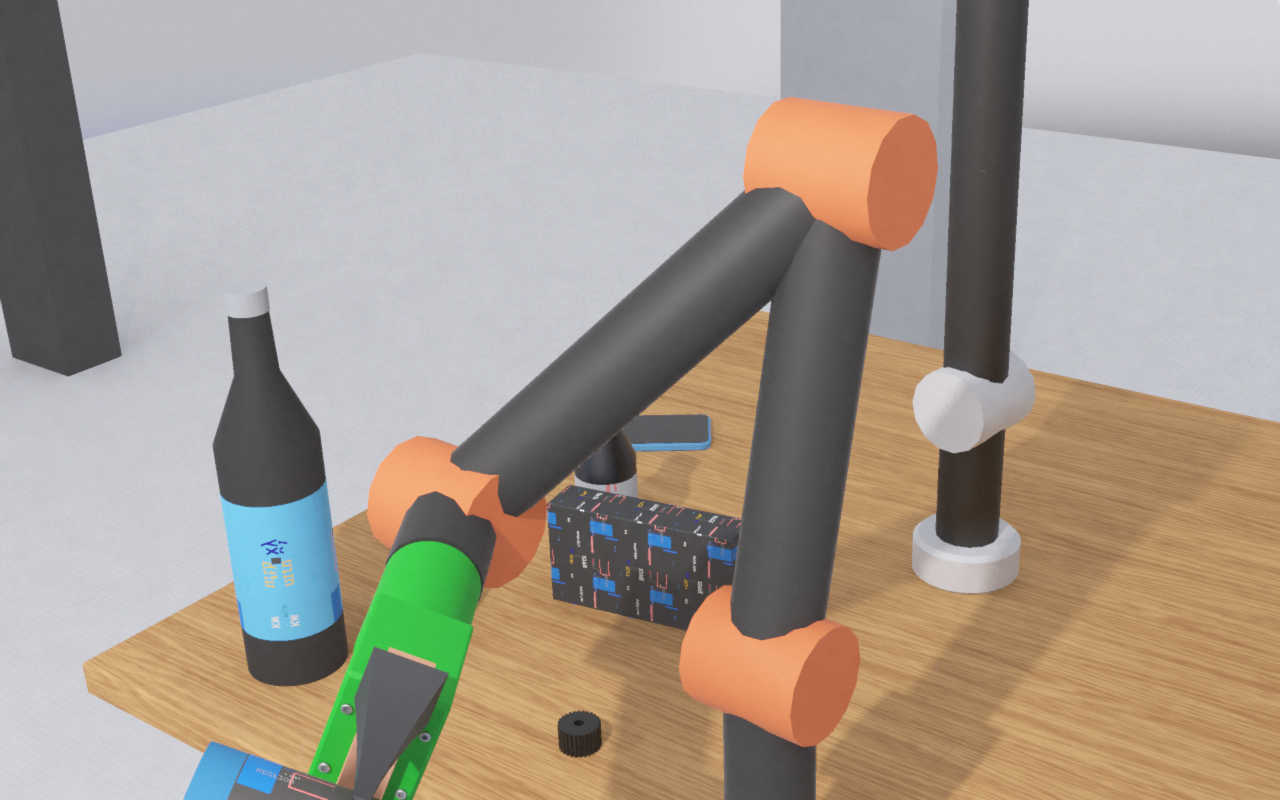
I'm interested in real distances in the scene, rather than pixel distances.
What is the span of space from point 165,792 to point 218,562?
0.691 meters

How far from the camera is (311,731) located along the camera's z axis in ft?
3.623

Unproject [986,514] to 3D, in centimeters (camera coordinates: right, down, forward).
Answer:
(27.4, 9.1, 123.2)

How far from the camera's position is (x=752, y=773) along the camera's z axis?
2.744 feet

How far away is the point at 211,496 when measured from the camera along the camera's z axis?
316.5 cm

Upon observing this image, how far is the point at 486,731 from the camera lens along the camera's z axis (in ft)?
3.599

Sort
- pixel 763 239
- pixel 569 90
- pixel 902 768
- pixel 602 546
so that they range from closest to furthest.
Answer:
pixel 763 239
pixel 902 768
pixel 602 546
pixel 569 90

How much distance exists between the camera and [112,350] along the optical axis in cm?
387.0

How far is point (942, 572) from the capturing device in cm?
123.9

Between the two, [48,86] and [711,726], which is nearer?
[711,726]

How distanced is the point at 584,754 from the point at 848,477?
1.552ft

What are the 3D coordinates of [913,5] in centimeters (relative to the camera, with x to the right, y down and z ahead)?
(49.7, -71.7, 282.6)

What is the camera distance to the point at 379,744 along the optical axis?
614 mm

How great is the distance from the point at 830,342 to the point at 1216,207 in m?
4.318

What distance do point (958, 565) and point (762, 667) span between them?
0.470 meters

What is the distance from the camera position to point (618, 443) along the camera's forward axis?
4.120 feet
